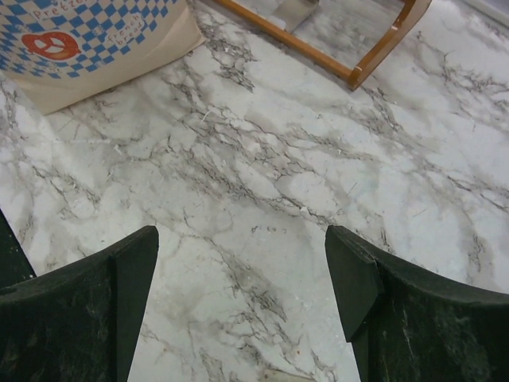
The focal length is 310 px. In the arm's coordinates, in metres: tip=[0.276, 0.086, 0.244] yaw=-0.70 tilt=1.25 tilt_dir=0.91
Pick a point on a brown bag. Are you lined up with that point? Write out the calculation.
Brown bag: at (67, 49)
Where the gripper would land if lowered vertically: (267, 279)
Error right in the image: about -0.207 m
Error up in the image: about 0.233 m
Image right, in the arm's axes = (cos(yaw), sin(yaw)) = (cos(-0.70), sin(-0.70)) = (0.765, -0.644)
Image up, in the arm's axes = (-sin(yaw), cos(yaw)) = (0.644, 0.765)
Move = error right * image right + error up * image up = -0.207 * (0.765, -0.644) + 0.233 * (0.644, 0.765) = (-0.008, 0.312) m
New position = tip + move = (0.276, 0.086) + (-0.008, 0.312) = (0.268, 0.398) m
Length of the move = sqrt((-0.008)^2 + 0.312^2) = 0.312 m
Lined up (within 0.02 m)? 0.312 >= 0.02, so no
